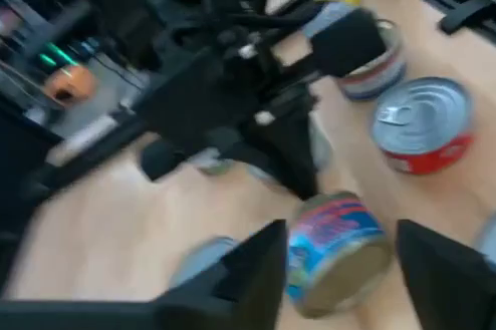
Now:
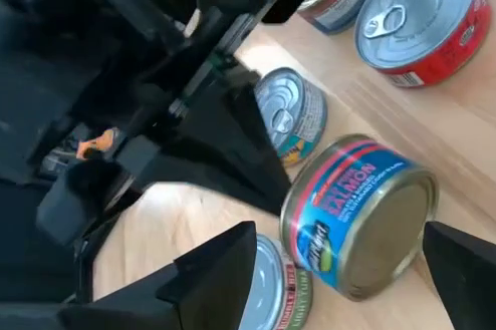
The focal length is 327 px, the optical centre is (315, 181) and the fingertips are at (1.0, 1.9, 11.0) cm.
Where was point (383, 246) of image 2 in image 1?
[340, 283]
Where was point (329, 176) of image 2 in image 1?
[322, 217]
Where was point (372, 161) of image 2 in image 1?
[356, 219]
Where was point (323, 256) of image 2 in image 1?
[298, 274]
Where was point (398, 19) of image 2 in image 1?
[406, 117]
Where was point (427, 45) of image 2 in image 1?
[422, 146]
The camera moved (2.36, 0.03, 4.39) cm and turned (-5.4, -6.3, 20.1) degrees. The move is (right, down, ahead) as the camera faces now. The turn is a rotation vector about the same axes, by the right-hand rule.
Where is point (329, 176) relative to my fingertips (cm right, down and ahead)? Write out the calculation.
In image 1: (322, 217)
Lens distortion: small
With the camera's turn undone = (322, 217) rotated by (5.4, 6.3, -20.1) degrees = (364, 176)
Disparity in x = 364 - 329 = 35 px
Pixels from centre = 364 - 315 = 49 px
Depth = (focal length * move right - pixels from centre * move ahead) / disparity = (327 * 2.36 - 49 * 4.39) / 35 = (771.72 - 215.11) / 35 = 556.61 / 35 = 15.9 cm
Right of the camera = (x - centre x) * depth / focal length = (329 - 315) * 15.9 / 327 = 0.7 cm
Down from the camera = (y - centre y) * depth / focal length = (176 - 181) * 15.9 / 327 = -0.2 cm
Offset = (right, down, depth) - fingertips = (0.7, -0.2, 15.9) - (1.0, 1.9, 11.0) = (-0.3, -2.1, 4.9) cm
Would the fingertips close on that exact spot? no
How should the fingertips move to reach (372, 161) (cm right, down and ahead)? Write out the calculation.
In image 1: (356, 219)
Lens distortion: small
With the camera's turn undone = (356, 219) rotated by (5.4, 6.3, -20.1) degrees = (398, 166)
Disparity in x = 398 - 372 = 26 px
Pixels from centre = 398 - 315 = 83 px
Depth = (focal length * move right - pixels from centre * move ahead) / disparity = (327 * 2.36 - 83 * 4.39) / 26 = (771.72 - 364.37) / 26 = 407.35 / 26 = 15.7 cm
Right of the camera = (x - centre x) * depth / focal length = (372 - 315) * 15.7 / 327 = 2.7 cm
Down from the camera = (y - centre y) * depth / focal length = (161 - 181) * 15.7 / 327 = -1.0 cm
Offset = (right, down, depth) - fingertips = (2.7, -1.0, 15.7) - (1.0, 1.9, 11.0) = (1.7, -2.9, 4.7) cm
Would the fingertips close on that exact spot? no
